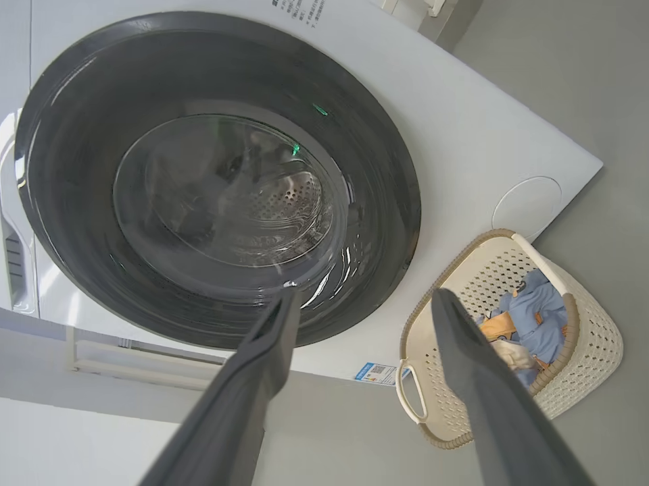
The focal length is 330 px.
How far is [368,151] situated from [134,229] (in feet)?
1.075

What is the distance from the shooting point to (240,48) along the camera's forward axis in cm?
31.5

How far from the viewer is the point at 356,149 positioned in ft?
1.211

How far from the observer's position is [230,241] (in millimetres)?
530

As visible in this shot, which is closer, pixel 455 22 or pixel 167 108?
pixel 167 108

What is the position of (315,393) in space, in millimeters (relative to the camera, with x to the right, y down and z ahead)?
(-29, 522, 1165)

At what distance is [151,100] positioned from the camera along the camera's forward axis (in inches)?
13.98

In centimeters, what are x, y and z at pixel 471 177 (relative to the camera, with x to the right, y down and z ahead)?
(19.6, -8.8, 43.0)

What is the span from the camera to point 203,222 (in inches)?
19.93

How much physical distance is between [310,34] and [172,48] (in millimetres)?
129

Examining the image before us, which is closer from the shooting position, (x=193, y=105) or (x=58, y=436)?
(x=193, y=105)

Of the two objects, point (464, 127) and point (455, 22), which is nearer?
point (464, 127)

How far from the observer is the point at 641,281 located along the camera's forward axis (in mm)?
356

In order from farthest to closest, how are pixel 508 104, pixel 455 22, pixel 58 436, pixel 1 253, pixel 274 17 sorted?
pixel 58 436, pixel 455 22, pixel 1 253, pixel 508 104, pixel 274 17

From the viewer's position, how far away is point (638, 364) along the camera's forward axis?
335 mm

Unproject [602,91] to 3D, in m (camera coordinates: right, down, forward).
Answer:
(0.439, -0.242, 0.481)

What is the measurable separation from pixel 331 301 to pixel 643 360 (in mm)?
387

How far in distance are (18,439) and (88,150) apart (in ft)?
5.698

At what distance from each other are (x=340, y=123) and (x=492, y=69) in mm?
653

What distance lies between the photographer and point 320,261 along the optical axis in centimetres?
51.9

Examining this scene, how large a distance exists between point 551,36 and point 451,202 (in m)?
0.486

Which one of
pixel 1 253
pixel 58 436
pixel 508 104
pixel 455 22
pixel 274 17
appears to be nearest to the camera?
pixel 274 17

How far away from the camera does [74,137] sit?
358mm
